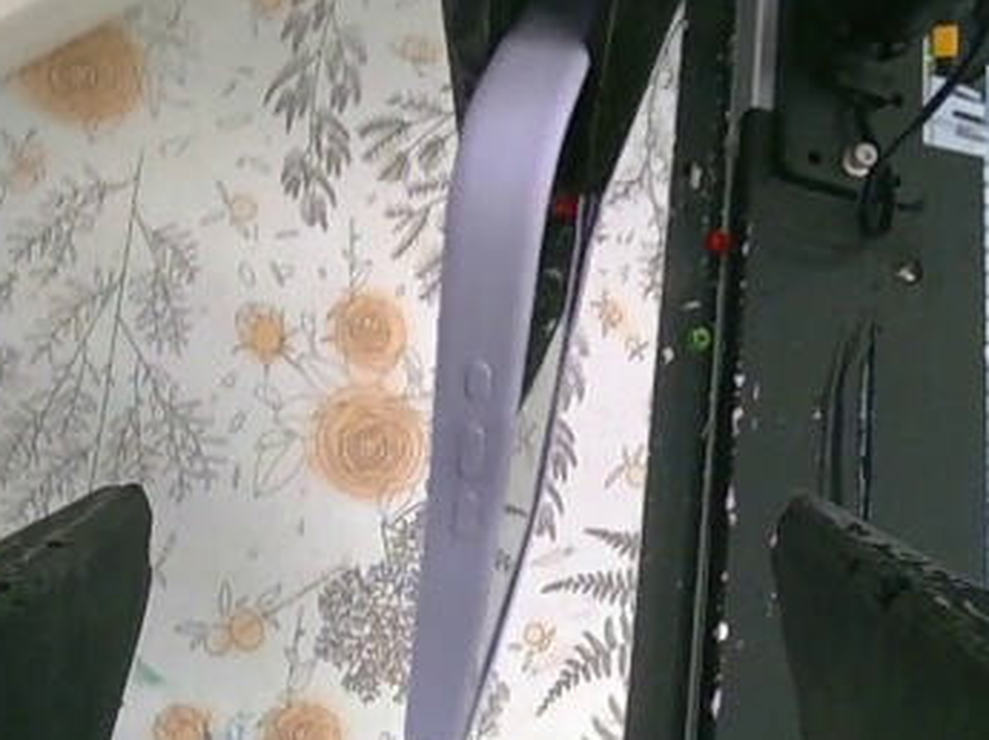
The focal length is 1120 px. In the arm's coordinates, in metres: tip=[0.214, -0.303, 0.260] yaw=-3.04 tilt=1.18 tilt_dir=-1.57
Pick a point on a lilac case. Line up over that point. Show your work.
Lilac case: pixel (500, 199)
Spot straight below the gripper: (412, 546)
Error right in the picture: about -0.003 m
Error up in the picture: about 0.033 m
Picture right, in the arm's axes = (cos(yaw), sin(yaw)) = (cos(-3.04), sin(-3.04)) = (-0.995, -0.101)
Picture up, in the arm's axes = (-sin(yaw), cos(yaw)) = (0.101, -0.995)
Move = error right * picture right + error up * picture up = -0.003 * (-0.995, -0.101) + 0.033 * (0.101, -0.995) = (0.006, -0.033) m
Goal = tip + move = (0.214, -0.303) + (0.006, -0.033) = (0.220, -0.336) m
Length of the move = sqrt(0.006^2 + (-0.033)^2) = 0.034 m
Lined up already (within 0.02 m)? 0.034 >= 0.02, so no
